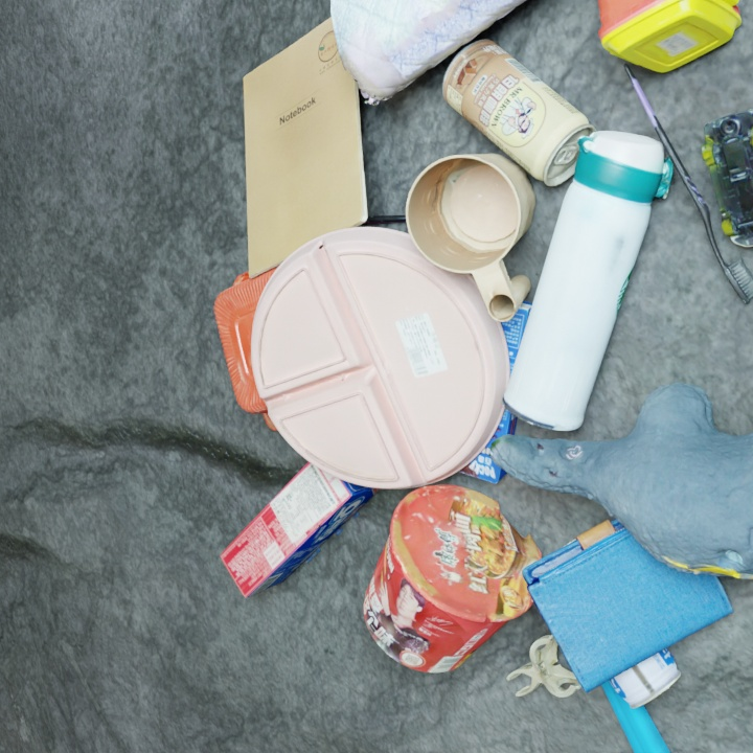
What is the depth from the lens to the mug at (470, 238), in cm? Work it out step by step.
Edges: (495, 153), (495, 320)
True size across the line of sight ≈ 12.8 cm
Size in the image = 320 - 153 = 167 px
Focal length ≈ 960 px
Depth = focal length · true size / size in the image = 960 · 12.8 / 167 = 73.6 cm
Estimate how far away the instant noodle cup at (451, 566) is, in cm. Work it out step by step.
Edges: (446, 484), (446, 672)
True size across the line of sight ≈ 16.0 cm
Size in the image = 672 - 484 = 188 px
Depth = focal length · true size / size in the image = 960 · 16.0 / 188 = 81.7 cm
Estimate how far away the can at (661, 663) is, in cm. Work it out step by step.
Edges: (578, 537), (655, 699)
True size across the line of sight ≈ 14.5 cm
Size in the image = √((655 - 578)² + (699 - 537)²) = 179 px
Depth = focal length · true size / size in the image = 960 · 14.5 / 179 = 77.8 cm
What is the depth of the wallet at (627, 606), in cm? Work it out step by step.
Edges: (565, 658), (715, 575)
True size across the line of sight ≈ 13.1 cm
Size in the image = √((715 - 565)² + (658 - 575)²) = 171 px
Depth = focal length · true size / size in the image = 960 · 13.1 / 171 = 73.5 cm
